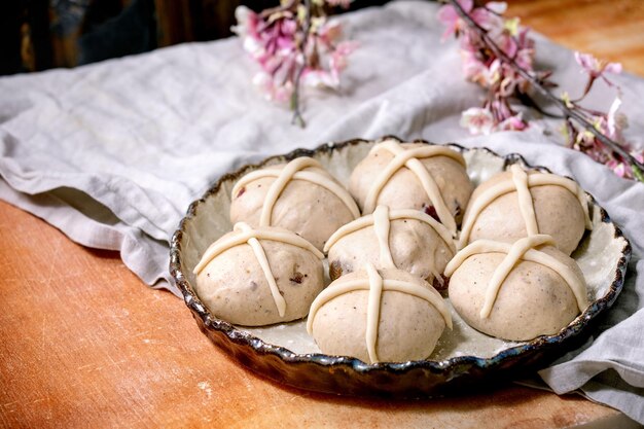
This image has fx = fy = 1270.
Side to side, the width of the pale dough strip at column 377, row 304 is about 0.071 metres.
The image puts the pale dough strip at column 377, row 304 at a depth of 0.673 metres.
